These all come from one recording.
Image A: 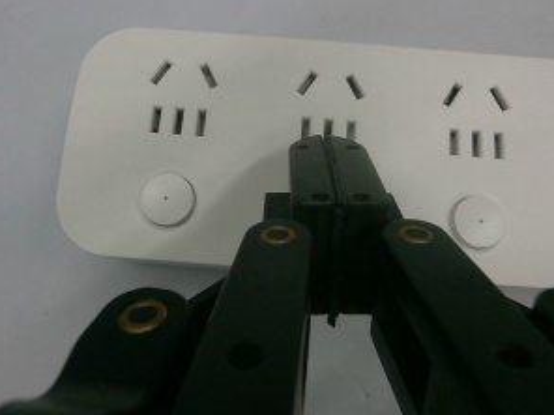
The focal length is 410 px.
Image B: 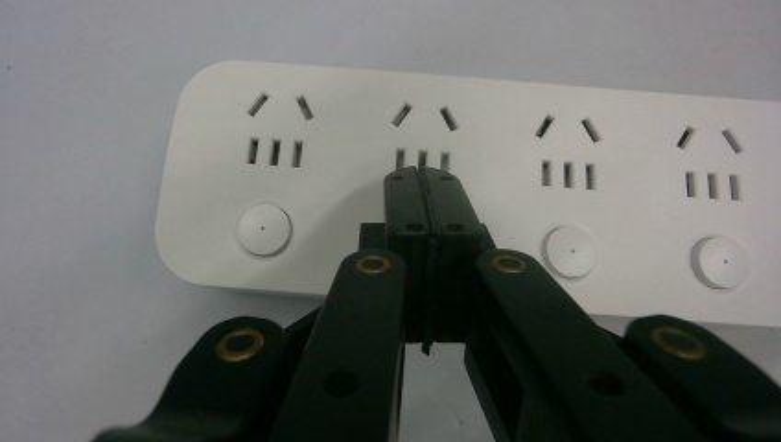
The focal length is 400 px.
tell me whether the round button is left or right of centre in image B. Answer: Left
